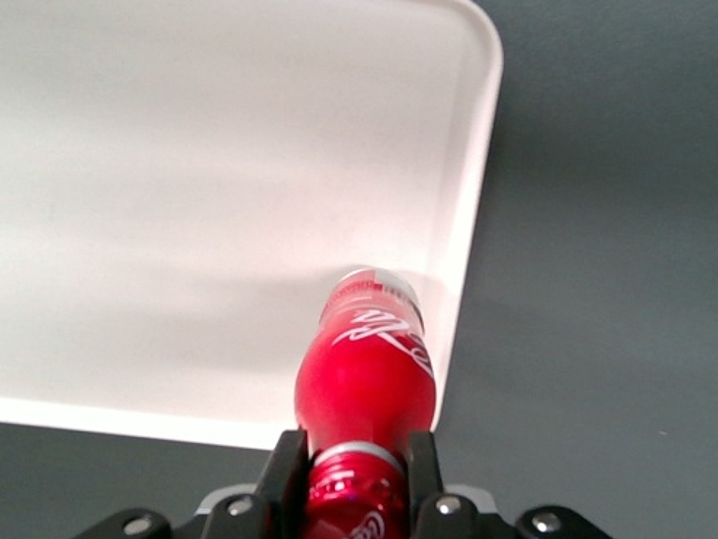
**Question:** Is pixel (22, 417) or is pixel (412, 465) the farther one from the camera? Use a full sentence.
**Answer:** Of pixel (22, 417) and pixel (412, 465), the one with the larger depth is pixel (22, 417).

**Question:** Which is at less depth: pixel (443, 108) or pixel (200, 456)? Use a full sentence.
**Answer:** Between pixel (200, 456) and pixel (443, 108), the nearer to the camera turns out to be pixel (443, 108).

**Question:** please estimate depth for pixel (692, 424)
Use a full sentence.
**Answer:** From where the picture was taken, pixel (692, 424) is about 13.8 inches away.

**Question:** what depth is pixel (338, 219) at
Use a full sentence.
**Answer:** The estimated depth of pixel (338, 219) from the camera is 12.2 inches.

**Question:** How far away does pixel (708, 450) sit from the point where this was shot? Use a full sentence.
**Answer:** The camera sees pixel (708, 450) at a depth of 14.0 inches.

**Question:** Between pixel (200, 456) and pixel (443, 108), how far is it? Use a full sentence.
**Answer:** distance from pixel (443, 108) to pixel (200, 456) is roughly 9.8 inches

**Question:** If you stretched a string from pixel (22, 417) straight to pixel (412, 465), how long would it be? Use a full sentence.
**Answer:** In the real scene, pixel (22, 417) and pixel (412, 465) are separated by 11.6 inches, point to point.

